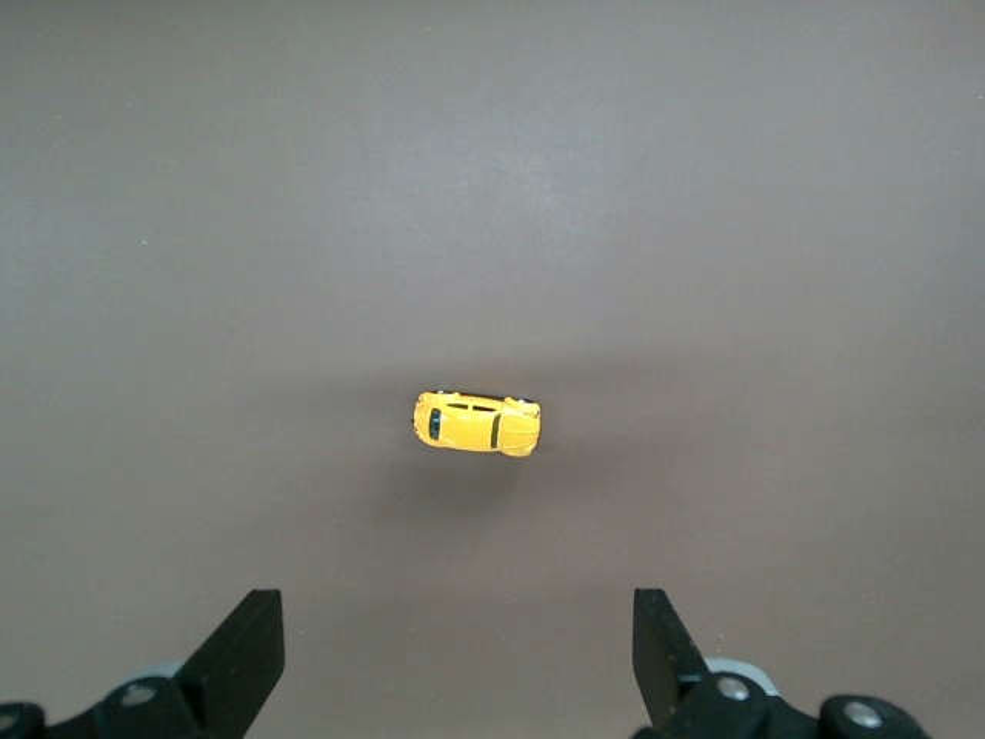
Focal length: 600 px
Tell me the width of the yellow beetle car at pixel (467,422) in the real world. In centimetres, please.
It measures about 4.5 centimetres.
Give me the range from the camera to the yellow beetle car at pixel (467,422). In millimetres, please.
The yellow beetle car at pixel (467,422) sits about 480 millimetres away.
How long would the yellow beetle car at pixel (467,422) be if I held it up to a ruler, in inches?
around 4.0 inches
